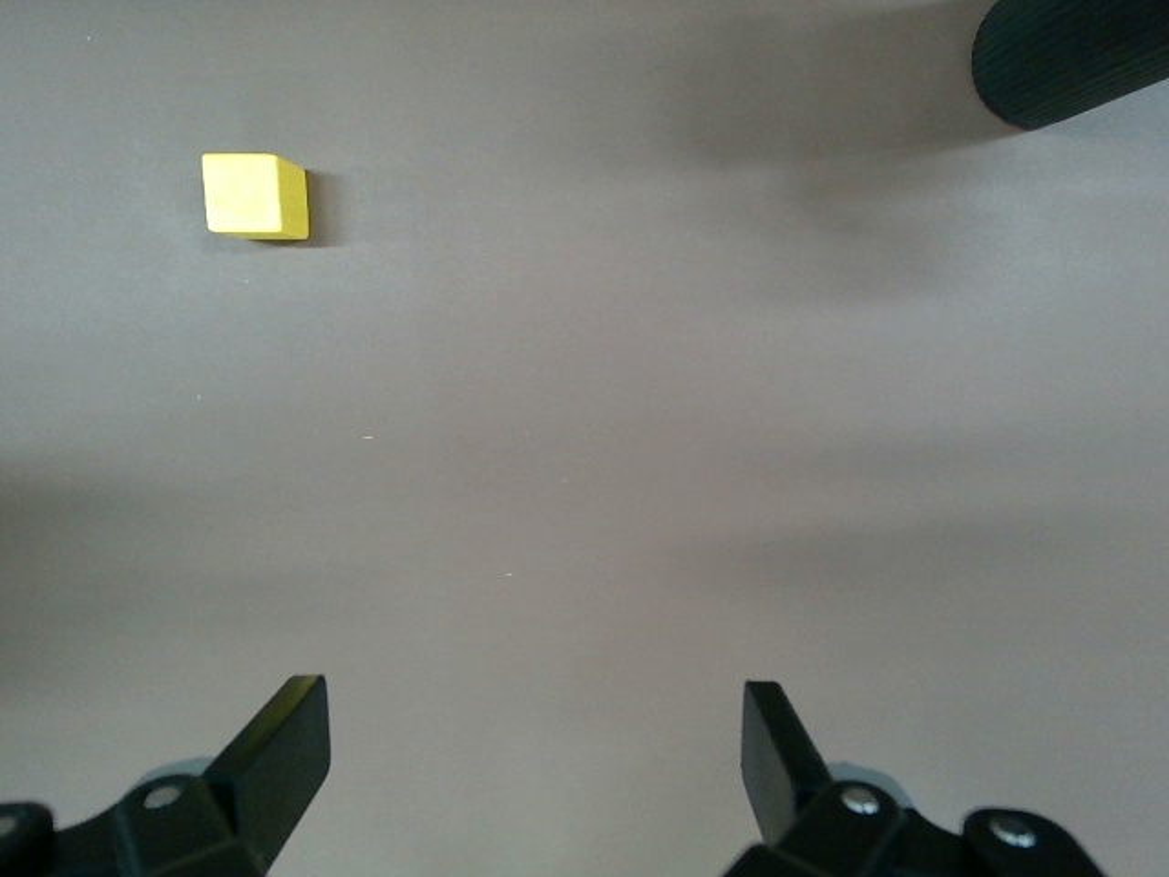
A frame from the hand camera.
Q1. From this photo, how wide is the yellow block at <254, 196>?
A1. 6.5 centimetres

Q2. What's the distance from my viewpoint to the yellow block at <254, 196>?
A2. 45.5 centimetres

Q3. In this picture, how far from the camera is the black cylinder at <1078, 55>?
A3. 39.3 centimetres

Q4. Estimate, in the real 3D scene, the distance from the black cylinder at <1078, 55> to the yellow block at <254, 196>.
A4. 49.8 centimetres

